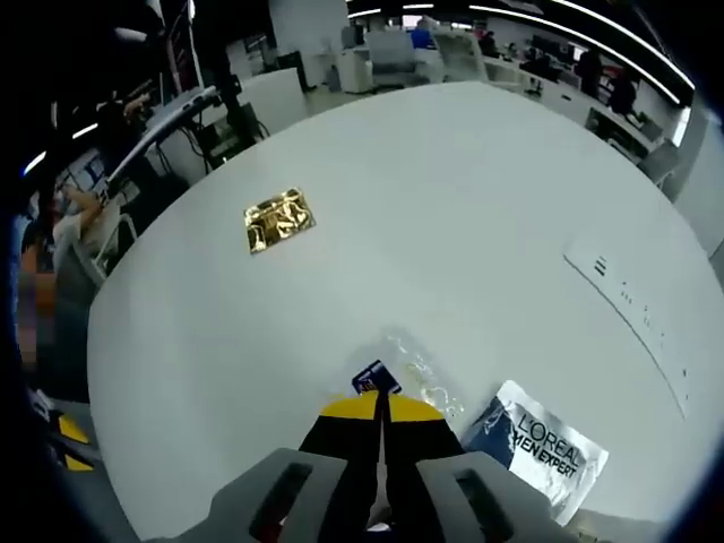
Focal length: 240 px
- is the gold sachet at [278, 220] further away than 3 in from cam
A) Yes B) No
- A
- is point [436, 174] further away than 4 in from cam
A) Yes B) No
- A
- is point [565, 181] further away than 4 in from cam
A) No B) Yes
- B
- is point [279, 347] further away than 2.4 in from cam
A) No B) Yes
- B
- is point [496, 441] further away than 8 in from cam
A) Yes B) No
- B
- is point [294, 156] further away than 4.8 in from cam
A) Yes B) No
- A
